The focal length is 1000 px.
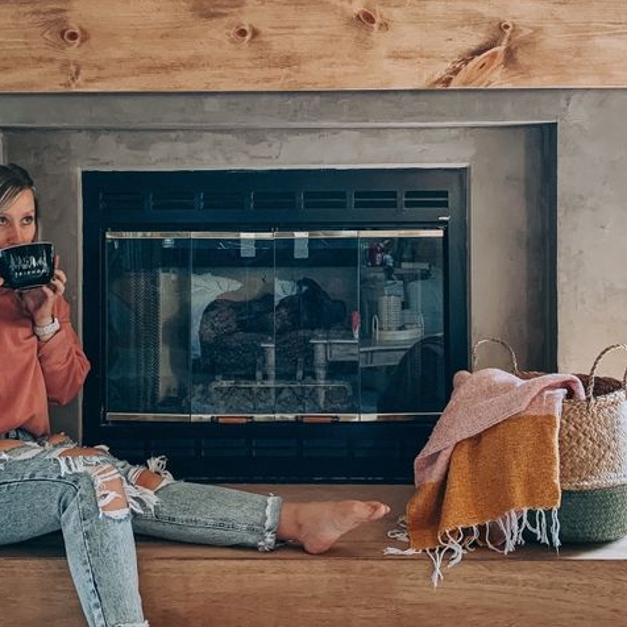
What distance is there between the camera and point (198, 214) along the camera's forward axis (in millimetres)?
2442

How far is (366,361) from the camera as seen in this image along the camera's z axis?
8.20 ft

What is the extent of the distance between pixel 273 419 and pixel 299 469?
5.6 inches

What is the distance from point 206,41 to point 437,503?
1.13m

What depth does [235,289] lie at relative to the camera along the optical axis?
248cm

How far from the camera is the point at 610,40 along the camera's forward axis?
2290 millimetres

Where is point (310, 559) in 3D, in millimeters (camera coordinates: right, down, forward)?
(-7, 464, 1897)

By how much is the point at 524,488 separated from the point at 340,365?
0.71m

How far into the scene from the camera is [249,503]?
1.96m

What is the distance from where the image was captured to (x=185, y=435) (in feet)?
8.18

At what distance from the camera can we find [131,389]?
249 centimetres

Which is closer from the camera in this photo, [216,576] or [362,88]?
[216,576]

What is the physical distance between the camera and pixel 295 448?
8.22 feet

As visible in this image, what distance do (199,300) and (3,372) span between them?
0.61 m

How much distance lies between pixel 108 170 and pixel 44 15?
0.39 metres

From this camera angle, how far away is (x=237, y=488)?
95.1 inches

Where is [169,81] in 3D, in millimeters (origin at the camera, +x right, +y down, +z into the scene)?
(-327, -527, 2261)

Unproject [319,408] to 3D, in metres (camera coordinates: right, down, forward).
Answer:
(0.01, 0.24, 2.50)

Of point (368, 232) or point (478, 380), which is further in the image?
point (368, 232)

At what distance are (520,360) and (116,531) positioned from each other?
3.72 feet

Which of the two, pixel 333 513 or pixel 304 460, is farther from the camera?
pixel 304 460
